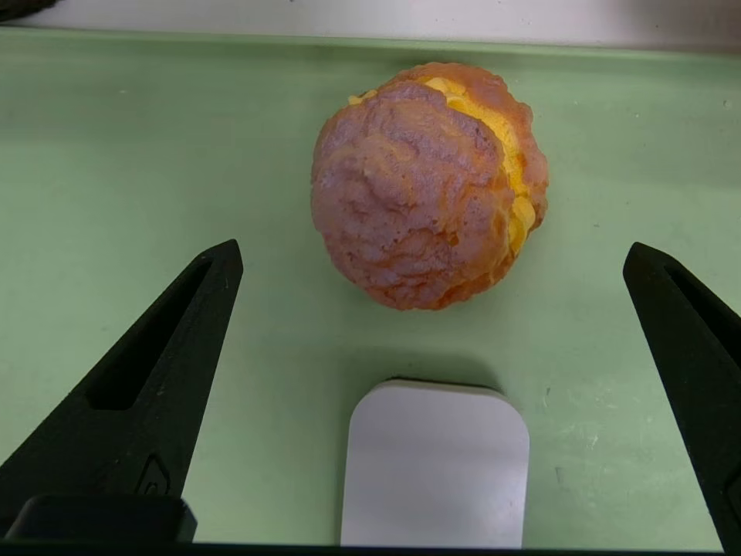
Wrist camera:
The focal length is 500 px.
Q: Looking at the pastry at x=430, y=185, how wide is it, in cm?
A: 7.1cm wide.
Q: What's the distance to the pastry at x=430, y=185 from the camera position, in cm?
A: The camera is 12.9cm from the pastry at x=430, y=185.
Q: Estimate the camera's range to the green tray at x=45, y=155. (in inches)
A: I'd say 8.0in.
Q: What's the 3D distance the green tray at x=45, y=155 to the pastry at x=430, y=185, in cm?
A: 17.0cm
